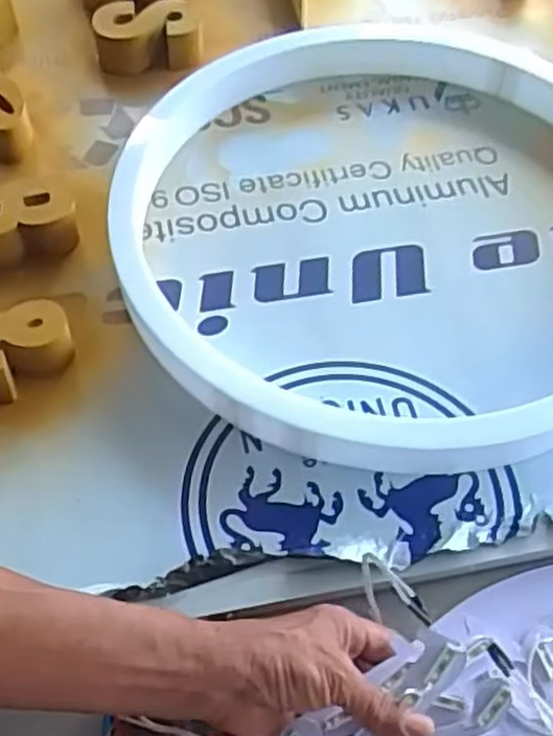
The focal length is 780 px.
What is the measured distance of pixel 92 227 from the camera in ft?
2.35

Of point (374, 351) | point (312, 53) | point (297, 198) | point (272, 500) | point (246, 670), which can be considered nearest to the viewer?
point (246, 670)

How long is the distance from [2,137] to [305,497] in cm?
45.9

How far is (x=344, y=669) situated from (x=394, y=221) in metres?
0.46

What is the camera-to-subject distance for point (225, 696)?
40.9 centimetres

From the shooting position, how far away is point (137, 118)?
81.7 cm

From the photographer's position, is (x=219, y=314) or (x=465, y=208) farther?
(x=465, y=208)

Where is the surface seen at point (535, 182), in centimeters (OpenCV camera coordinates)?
(25.4, -18.1, 79.0)

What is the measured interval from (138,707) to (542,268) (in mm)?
524

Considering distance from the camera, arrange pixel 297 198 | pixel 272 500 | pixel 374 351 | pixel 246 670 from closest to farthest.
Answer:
pixel 246 670
pixel 272 500
pixel 374 351
pixel 297 198

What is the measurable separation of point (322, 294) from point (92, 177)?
0.829 ft

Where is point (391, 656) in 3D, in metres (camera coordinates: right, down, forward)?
(0.070, 0.176, 0.470)

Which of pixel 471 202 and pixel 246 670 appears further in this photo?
pixel 471 202

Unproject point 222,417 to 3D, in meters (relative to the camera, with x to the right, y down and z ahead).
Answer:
(-0.043, 0.040, 0.618)

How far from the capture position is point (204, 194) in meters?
0.77

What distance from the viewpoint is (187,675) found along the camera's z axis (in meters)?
0.40

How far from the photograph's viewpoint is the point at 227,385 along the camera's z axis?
0.60m

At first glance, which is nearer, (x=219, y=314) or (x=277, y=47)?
(x=219, y=314)

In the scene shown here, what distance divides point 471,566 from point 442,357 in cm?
17.9

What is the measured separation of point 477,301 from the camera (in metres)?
0.69

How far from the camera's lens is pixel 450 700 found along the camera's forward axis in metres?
0.45

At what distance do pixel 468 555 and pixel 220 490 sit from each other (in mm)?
186

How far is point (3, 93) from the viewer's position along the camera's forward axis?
0.78 m
